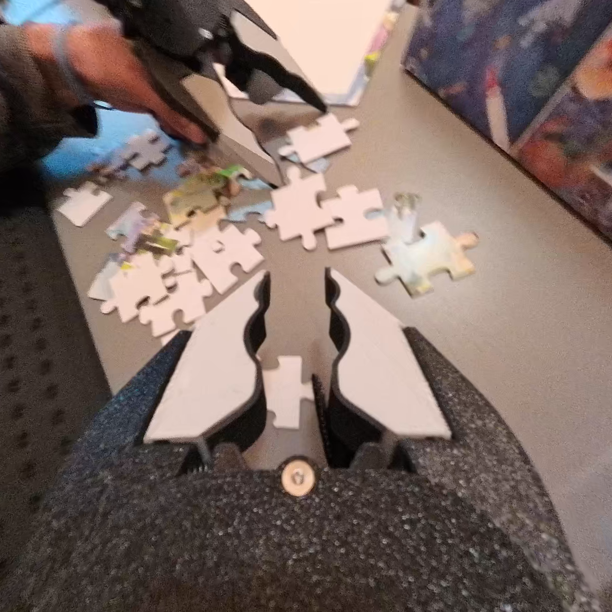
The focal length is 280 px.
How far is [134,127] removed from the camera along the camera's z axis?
323mm

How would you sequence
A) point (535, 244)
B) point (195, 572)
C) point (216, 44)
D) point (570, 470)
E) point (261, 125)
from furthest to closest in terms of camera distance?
1. point (261, 125)
2. point (216, 44)
3. point (535, 244)
4. point (570, 470)
5. point (195, 572)

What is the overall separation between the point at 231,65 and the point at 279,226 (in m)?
0.150

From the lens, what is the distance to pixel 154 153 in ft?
0.980

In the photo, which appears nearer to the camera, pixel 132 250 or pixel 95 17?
pixel 132 250

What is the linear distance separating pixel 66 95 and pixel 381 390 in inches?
14.32

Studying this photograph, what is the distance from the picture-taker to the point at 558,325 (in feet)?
0.562

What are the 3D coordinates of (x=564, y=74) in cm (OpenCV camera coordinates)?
(15.8, -14.3, 17.0)

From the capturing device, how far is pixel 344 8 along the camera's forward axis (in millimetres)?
323

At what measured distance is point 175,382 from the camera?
75 millimetres

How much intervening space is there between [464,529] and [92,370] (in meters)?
0.253

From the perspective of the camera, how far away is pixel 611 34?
0.489ft

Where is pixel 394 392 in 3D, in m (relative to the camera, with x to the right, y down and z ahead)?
(0.023, 0.022, 0.073)

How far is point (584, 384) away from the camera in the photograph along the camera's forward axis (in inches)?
6.27

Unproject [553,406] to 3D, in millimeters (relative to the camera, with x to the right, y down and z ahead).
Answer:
(137, 55, 158)

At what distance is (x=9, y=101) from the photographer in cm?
23.2

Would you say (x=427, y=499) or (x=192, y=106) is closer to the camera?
(x=427, y=499)

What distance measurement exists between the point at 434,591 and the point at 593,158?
0.804ft

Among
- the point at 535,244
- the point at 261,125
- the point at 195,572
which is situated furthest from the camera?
the point at 261,125

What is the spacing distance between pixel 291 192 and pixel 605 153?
20.7cm

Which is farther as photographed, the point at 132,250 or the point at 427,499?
the point at 132,250

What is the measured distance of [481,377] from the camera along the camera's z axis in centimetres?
17.0

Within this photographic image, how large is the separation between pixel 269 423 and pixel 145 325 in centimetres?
13.1
